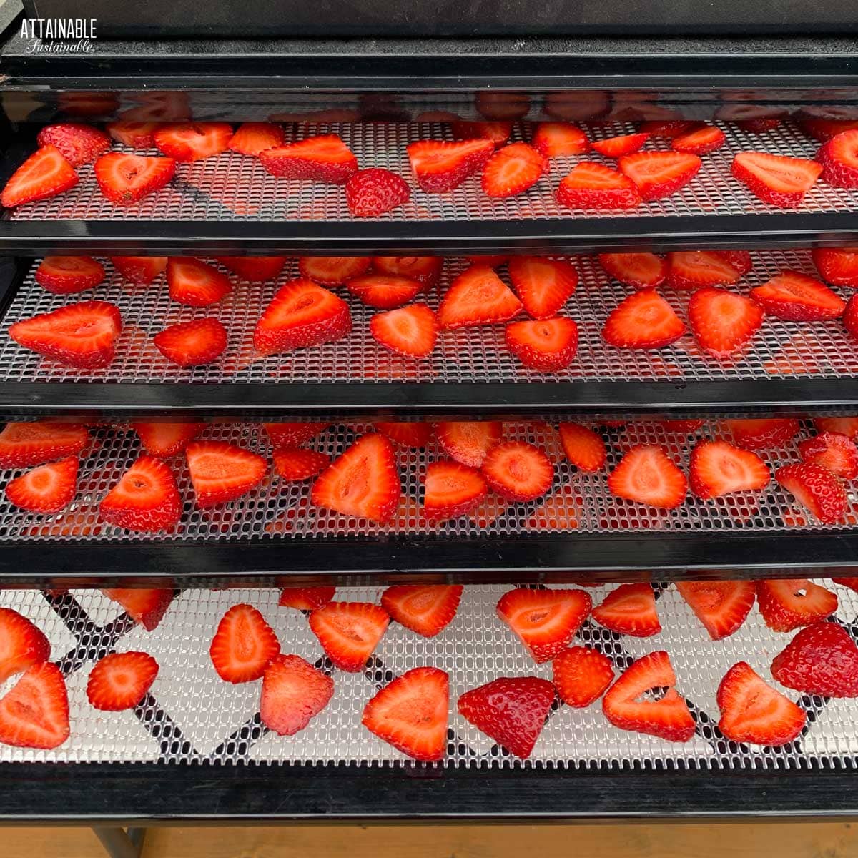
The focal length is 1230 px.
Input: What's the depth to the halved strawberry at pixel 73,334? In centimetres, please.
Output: 47cm
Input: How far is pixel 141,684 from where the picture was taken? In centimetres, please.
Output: 52cm
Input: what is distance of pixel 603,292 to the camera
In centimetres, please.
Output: 51cm
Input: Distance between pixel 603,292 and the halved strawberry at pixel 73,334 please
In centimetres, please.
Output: 21cm
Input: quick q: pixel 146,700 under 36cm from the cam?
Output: No
